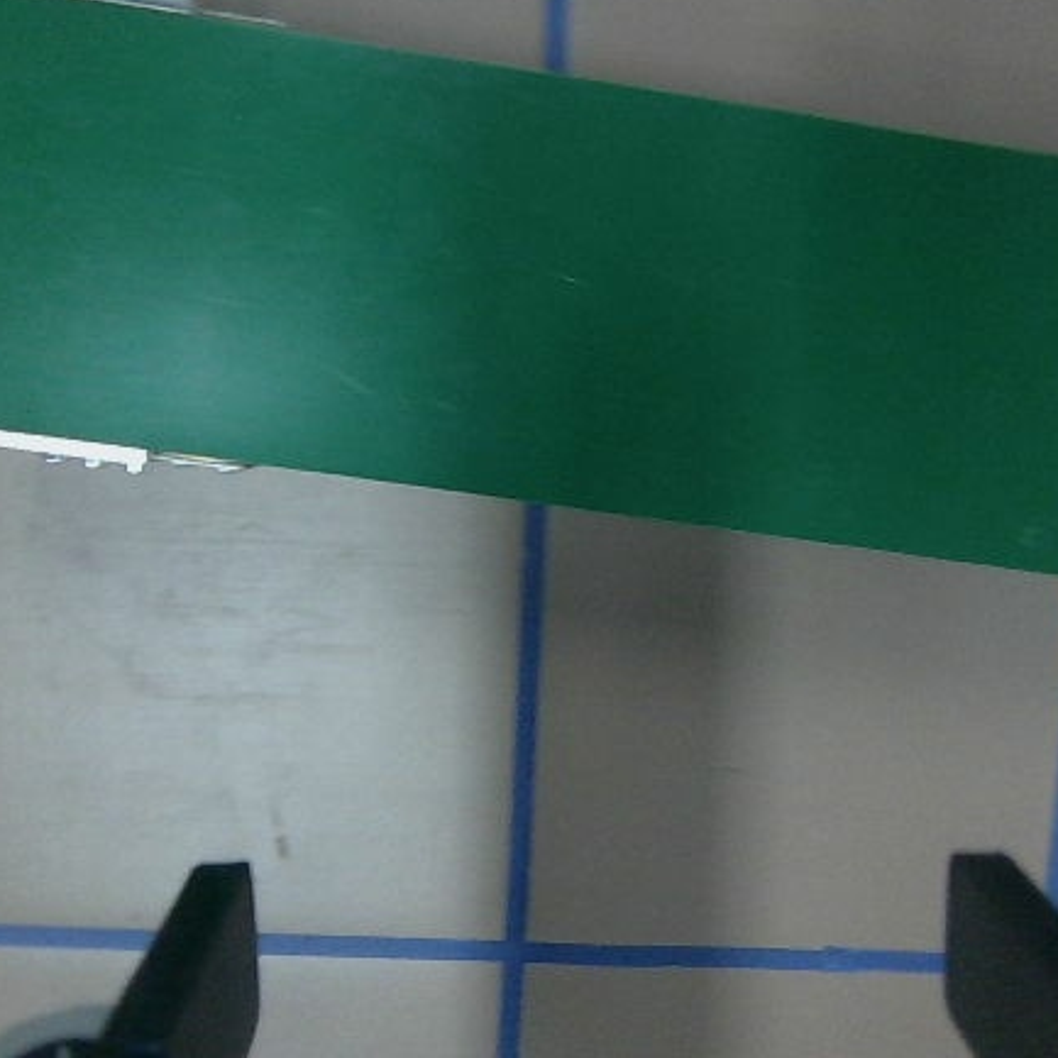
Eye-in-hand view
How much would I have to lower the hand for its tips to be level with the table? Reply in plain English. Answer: The drop is 0.323 m.
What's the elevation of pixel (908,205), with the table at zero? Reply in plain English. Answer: It's 0.064 m up.
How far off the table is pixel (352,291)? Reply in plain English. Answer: It's 0.068 m up.
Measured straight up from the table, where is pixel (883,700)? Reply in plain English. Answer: It's 0.000 m up.
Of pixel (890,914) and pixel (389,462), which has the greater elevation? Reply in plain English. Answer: Pixel (389,462) is higher.
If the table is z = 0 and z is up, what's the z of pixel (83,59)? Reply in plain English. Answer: It's 0.071 m up.
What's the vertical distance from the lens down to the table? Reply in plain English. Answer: The camera is at 0.476 m.
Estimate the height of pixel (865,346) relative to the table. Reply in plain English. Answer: Its height is 0.066 m.
